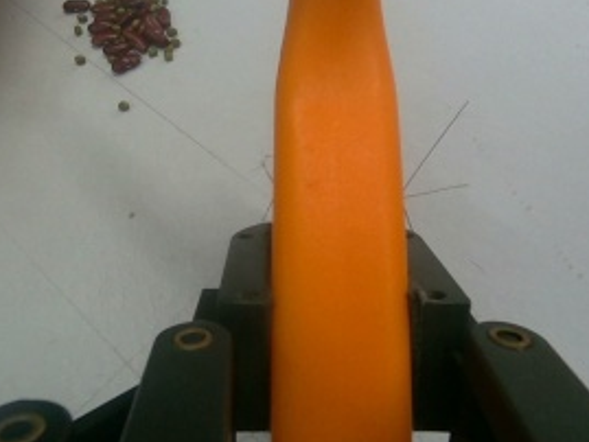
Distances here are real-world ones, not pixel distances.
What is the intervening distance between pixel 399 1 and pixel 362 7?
202 mm

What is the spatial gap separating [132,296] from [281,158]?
137mm

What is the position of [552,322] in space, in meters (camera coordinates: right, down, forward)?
(0.102, 0.040, 0.190)

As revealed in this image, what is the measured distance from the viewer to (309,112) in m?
0.09

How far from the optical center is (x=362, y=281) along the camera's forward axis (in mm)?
78

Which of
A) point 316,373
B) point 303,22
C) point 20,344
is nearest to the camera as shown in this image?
point 316,373

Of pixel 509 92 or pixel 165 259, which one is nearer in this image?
pixel 165 259

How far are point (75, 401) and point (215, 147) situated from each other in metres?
0.13

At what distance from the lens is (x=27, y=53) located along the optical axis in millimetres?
264

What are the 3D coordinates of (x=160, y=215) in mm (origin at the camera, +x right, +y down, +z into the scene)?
(-61, -2, 215)

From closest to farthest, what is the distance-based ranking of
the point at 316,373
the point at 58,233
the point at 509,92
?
the point at 316,373, the point at 58,233, the point at 509,92

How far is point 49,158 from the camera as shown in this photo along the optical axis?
23.1 centimetres

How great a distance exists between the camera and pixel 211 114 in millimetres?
240

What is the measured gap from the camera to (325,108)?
0.09m

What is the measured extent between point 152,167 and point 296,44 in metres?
0.15

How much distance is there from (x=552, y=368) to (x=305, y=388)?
0.04m

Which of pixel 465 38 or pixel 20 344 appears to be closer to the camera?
pixel 20 344

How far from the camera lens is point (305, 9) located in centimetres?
9.5

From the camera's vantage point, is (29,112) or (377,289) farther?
(29,112)

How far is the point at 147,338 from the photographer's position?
0.19 metres

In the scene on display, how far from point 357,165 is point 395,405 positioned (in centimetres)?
4.0

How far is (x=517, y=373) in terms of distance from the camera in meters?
0.06

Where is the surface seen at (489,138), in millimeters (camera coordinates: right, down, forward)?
(92, -39, 229)
